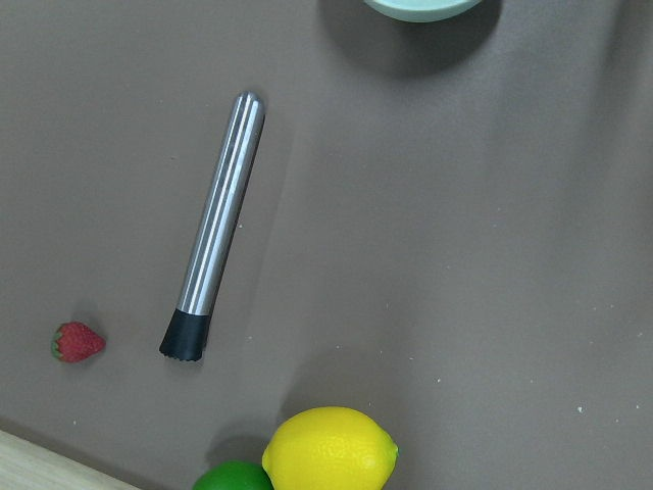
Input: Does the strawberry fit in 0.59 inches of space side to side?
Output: No.
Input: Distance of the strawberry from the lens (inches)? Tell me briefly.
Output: Maybe 14.5 inches.
